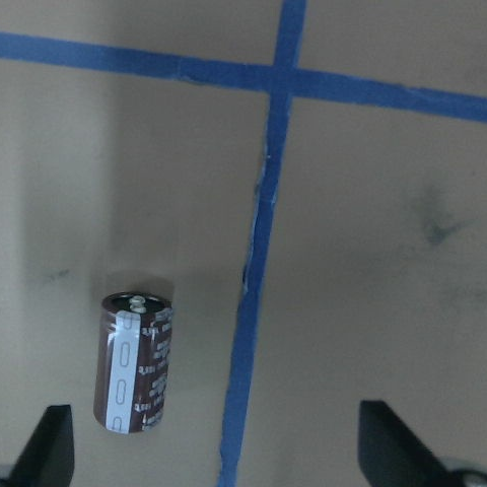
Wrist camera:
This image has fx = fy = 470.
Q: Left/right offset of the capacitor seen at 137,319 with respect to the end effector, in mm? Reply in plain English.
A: For the fingers to line up with the capacitor seen at 137,319, the hand should shift 27 mm to the left.
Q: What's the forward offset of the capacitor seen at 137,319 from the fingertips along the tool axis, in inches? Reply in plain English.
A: The forward offset of the capacitor seen at 137,319 from the gripper's fingertips along the tool axis is 0.8 in.
